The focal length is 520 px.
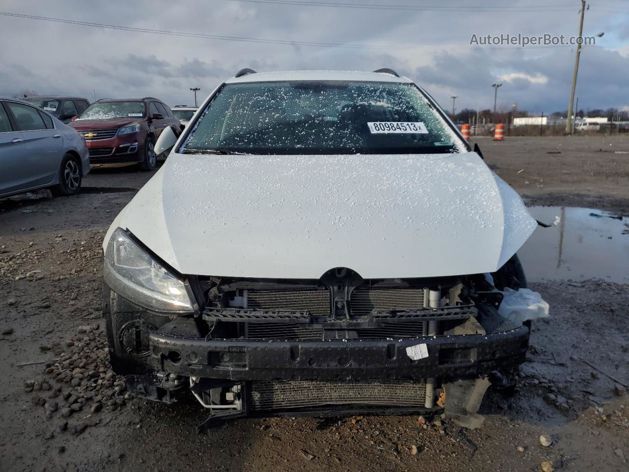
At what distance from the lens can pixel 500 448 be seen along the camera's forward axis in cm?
236

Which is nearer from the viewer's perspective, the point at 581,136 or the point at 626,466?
the point at 626,466

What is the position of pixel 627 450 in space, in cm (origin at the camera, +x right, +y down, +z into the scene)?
(141, 96, 233)

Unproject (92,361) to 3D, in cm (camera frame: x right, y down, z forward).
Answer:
(-131, 74, 305)

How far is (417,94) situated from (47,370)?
304cm

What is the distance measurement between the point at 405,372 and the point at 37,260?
4289 mm

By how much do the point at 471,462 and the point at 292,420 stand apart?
33.7 inches

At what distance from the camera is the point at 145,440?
240cm

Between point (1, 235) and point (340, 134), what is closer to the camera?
point (340, 134)

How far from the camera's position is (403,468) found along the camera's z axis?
87.2 inches

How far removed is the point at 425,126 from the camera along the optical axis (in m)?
3.40

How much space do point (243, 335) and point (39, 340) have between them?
1.93 meters

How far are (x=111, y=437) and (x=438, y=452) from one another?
1.50m

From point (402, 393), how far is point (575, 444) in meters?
0.85

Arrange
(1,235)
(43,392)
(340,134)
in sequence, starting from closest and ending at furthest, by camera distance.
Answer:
(43,392) < (340,134) < (1,235)

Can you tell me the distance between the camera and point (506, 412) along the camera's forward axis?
2.64m

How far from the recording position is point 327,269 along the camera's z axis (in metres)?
2.11

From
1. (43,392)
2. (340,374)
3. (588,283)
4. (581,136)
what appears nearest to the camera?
(340,374)

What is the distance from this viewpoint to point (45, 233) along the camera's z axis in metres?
6.06

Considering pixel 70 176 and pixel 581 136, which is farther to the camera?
pixel 581 136

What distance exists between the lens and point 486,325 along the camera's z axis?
211cm

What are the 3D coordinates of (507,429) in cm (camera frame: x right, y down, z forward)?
(93, 93, 250)

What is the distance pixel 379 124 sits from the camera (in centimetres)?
337
